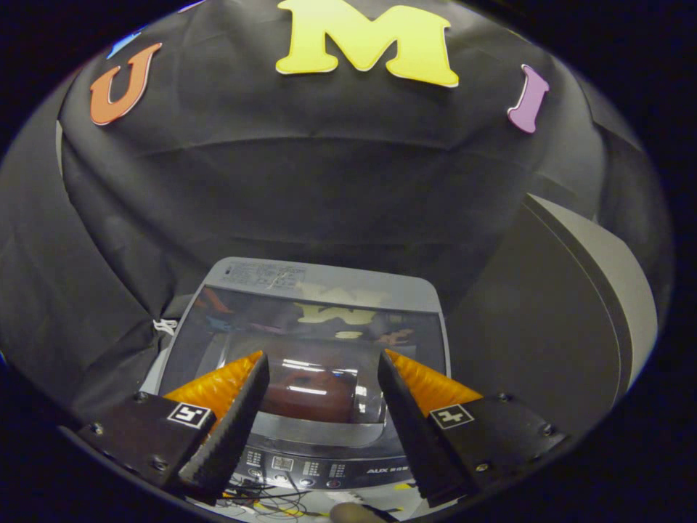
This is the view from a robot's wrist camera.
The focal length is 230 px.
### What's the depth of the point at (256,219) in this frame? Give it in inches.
22.4 in

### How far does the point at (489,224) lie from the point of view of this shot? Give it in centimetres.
61.4 cm

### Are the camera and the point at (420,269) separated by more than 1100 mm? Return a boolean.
False

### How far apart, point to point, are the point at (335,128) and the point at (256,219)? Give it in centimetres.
33.0 cm

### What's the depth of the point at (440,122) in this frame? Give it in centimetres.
38.9 cm

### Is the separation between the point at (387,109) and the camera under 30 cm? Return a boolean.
False

